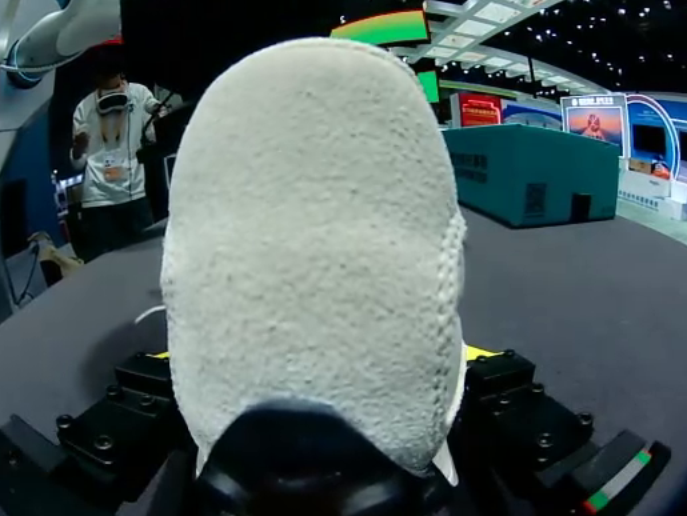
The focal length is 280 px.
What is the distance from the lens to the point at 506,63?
4.577 meters

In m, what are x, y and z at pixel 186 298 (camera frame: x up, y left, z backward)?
(-0.009, 0.033, -0.052)

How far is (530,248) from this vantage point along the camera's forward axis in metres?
0.268

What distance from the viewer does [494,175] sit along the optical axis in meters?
0.366

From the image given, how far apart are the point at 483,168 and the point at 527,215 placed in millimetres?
111

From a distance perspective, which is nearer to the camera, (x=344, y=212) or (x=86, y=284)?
(x=344, y=212)

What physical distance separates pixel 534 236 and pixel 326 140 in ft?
1.162

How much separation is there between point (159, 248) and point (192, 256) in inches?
14.56

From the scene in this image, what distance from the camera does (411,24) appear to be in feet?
15.725

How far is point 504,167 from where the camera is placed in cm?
33.6

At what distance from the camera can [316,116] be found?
50 millimetres

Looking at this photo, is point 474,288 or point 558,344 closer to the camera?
point 558,344

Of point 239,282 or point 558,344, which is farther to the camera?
point 558,344

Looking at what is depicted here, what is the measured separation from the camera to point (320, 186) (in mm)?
51

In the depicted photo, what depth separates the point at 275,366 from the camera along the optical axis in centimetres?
4.9

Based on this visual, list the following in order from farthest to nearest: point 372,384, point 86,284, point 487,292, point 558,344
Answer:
1. point 86,284
2. point 487,292
3. point 558,344
4. point 372,384

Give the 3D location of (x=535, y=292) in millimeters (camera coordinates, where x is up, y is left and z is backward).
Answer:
(-30, -153, -187)

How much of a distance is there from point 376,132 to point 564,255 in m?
0.305

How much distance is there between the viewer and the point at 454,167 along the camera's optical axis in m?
0.498

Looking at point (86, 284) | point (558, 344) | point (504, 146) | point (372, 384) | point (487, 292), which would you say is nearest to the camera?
point (372, 384)

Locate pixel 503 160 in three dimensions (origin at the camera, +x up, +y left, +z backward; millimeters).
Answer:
(132, -228, -336)

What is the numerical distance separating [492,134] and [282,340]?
0.424m

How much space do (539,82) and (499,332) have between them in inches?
291.57
